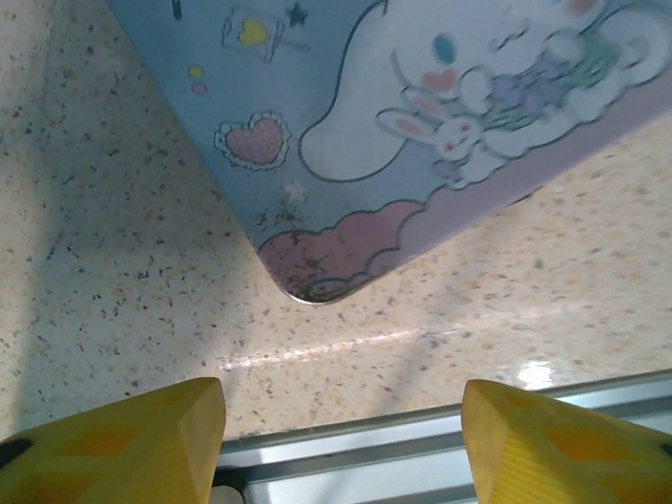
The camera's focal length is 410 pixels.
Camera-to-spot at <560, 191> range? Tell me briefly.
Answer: The spot at <560, 191> sits 189 mm from the camera.
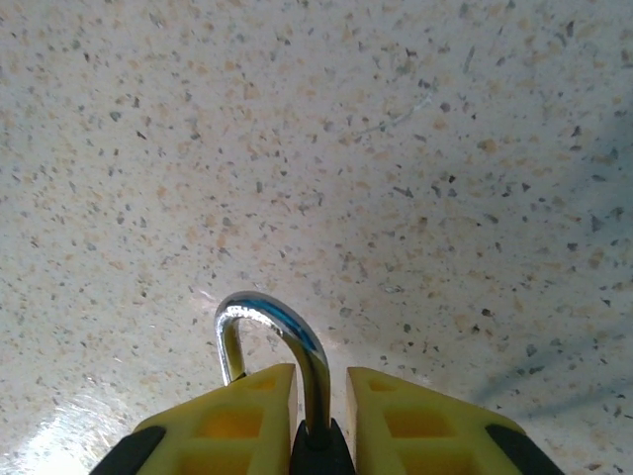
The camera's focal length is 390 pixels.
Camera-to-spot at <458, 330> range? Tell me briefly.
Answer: The spot at <458, 330> sits 103 mm from the camera.
